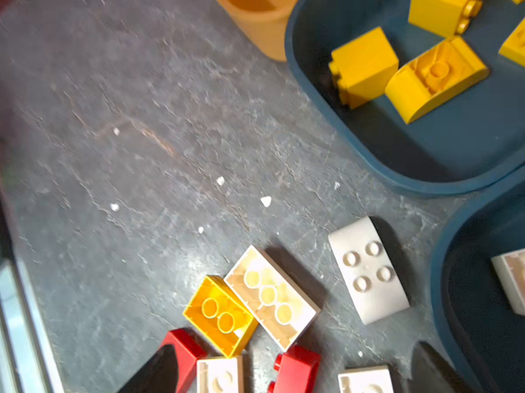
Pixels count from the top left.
[INFO] tool-frame up/down offset to the red lego at column 289, row 392: down: 4 inches
[INFO] fingertips to the red lego at column 289, row 392 along approach axis: 2 inches
